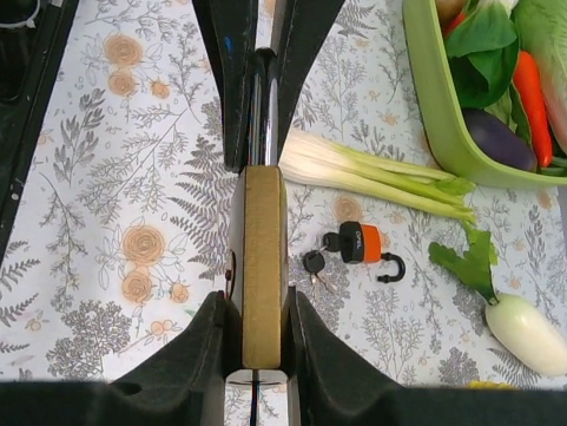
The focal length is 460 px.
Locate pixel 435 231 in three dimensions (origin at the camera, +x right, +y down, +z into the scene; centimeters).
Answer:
(19.1, 2.4, 59.1)

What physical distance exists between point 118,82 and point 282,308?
44.1cm

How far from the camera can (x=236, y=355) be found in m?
0.090

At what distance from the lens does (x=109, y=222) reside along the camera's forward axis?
0.429 metres

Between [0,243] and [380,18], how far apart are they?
57.2 centimetres

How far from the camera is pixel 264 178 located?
0.117m

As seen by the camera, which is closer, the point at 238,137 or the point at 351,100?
the point at 238,137

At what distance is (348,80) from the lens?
617 millimetres

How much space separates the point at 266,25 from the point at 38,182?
33.9 centimetres

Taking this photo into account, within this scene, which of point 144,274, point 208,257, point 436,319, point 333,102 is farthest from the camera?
point 333,102

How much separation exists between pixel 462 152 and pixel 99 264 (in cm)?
43.0

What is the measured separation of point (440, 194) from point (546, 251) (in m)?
0.212

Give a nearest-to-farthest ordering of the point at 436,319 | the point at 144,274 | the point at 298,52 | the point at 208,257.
the point at 298,52, the point at 144,274, the point at 208,257, the point at 436,319

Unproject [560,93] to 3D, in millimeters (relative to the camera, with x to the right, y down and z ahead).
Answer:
(363, -155, 628)

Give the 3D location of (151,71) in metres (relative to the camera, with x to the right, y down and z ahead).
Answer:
(-0.143, -0.152, 0.502)

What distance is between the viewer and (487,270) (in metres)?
0.534

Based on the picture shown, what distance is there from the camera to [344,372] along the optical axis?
0.083 metres

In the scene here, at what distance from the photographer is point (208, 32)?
0.175 meters

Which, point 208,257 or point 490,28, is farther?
point 490,28

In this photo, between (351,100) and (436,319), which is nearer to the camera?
(436,319)

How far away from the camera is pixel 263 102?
0.136 meters

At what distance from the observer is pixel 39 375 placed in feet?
1.193

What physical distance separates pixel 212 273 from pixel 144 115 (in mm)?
179
